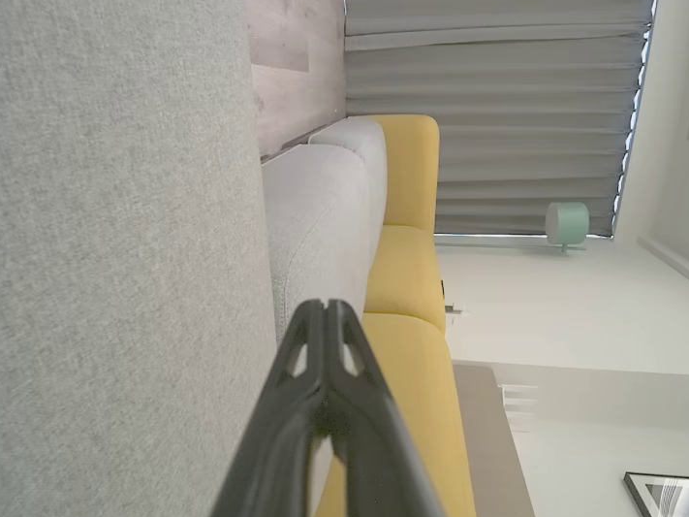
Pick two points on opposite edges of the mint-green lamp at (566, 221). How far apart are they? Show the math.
Actual span ≈ 32.4 cm
Opposite edges: (566, 202), (566, 250)
Apparent span = 250 - 202 = 48 px
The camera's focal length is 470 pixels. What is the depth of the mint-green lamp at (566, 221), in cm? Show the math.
Depth = focal length · actual span / apparent span = 470 · 32.4 / 48 = 317.2 cm
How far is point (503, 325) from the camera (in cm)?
231.6
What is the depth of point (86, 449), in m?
0.160
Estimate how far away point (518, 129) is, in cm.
336.9
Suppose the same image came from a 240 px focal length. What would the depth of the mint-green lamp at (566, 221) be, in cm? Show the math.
Depth = focal length · actual span / apparent span = 240 · 32.4 / 48 = 162.0 cm
